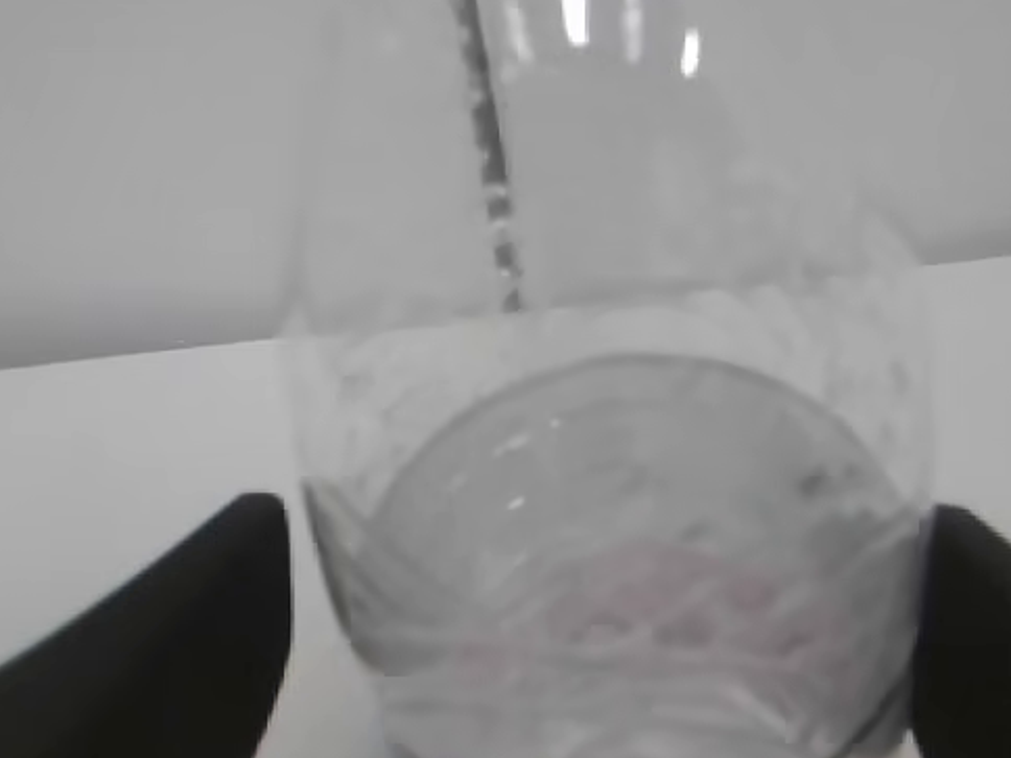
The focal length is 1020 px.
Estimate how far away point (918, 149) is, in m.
0.381
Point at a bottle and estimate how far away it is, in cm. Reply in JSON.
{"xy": [661, 287], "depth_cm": 39.5}
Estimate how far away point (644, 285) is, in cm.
39.5
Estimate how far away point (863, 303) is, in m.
0.381
